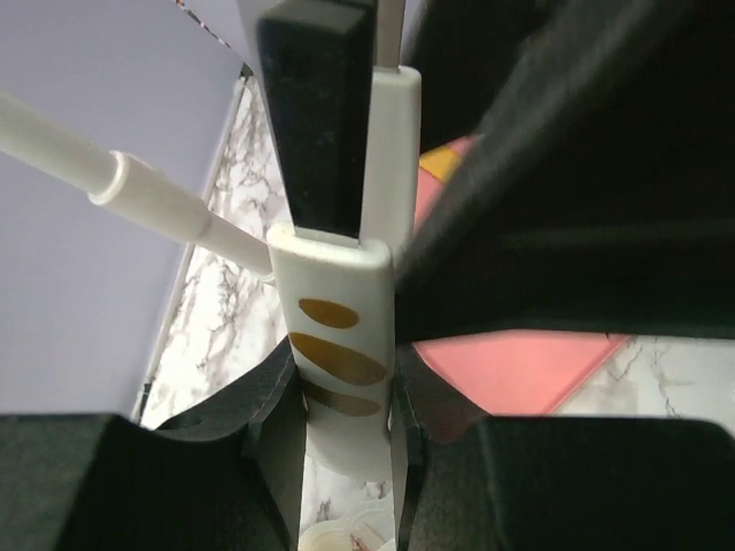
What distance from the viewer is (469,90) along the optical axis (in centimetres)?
12.2

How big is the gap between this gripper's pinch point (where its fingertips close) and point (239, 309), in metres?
0.499

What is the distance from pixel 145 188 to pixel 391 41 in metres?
0.217

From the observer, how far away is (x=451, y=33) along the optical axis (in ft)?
0.364

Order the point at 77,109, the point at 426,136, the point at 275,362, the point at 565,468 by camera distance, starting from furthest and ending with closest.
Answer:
the point at 77,109 > the point at 426,136 > the point at 275,362 > the point at 565,468

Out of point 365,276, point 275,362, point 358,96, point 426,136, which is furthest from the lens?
point 426,136

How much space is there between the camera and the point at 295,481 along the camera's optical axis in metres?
0.111

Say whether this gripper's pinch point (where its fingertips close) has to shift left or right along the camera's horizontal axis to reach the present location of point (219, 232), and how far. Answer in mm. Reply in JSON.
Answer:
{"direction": "left", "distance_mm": 100}

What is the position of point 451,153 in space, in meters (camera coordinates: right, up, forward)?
(0.094, 0.150, 0.527)

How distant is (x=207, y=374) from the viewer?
610 mm

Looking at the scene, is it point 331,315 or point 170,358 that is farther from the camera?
point 170,358

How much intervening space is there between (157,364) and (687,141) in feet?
2.344

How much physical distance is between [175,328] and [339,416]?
610 millimetres

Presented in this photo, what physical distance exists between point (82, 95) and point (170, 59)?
0.152m

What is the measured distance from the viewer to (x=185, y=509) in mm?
54

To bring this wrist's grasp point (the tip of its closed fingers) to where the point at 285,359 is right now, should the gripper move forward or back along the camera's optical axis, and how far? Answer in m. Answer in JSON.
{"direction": "back", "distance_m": 0.037}

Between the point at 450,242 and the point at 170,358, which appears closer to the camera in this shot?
the point at 450,242

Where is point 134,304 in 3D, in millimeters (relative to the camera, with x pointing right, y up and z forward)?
(-341, -34, 645)

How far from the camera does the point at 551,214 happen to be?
6.5 cm

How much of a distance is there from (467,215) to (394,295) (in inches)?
1.03

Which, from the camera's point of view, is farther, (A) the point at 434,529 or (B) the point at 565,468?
(A) the point at 434,529

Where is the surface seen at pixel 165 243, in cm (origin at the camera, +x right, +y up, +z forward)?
(-31.1, 5.6, 67.9)

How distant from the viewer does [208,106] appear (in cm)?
71.9

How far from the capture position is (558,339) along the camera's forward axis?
426 millimetres

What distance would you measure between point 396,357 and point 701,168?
7.4 centimetres

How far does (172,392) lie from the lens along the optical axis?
63.0 cm

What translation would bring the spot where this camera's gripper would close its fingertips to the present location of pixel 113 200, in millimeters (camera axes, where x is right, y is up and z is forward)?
(-138, 64, 101)
